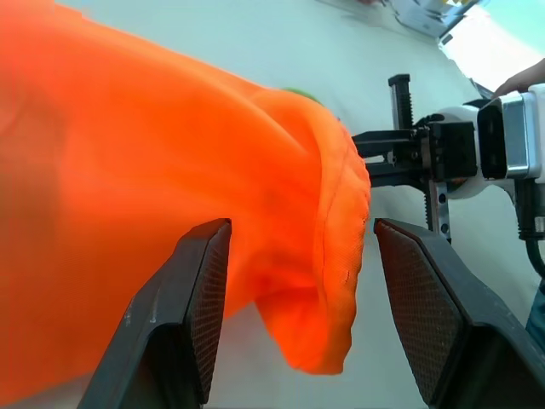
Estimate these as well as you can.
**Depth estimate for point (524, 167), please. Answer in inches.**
approx. 6.4 in

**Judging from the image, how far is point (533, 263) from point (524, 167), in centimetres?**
approx. 6.4 cm

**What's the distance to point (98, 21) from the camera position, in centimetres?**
approx. 17.1 cm

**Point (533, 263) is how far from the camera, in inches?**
approx. 7.5 in

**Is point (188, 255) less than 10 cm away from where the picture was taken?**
yes

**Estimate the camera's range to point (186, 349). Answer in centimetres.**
approx. 6.2 cm

